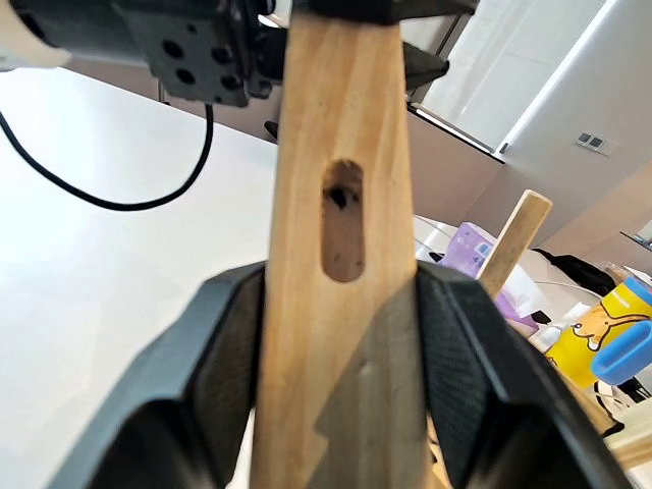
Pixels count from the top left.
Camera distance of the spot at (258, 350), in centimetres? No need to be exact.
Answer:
8 cm
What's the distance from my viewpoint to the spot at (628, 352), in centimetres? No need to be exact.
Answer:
40 cm
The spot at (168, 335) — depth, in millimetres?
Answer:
61 mm
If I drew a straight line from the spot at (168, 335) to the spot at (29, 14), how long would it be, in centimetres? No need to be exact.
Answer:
17 cm
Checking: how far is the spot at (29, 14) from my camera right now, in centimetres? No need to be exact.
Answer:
13 cm
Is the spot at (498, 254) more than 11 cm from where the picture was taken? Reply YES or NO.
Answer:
YES
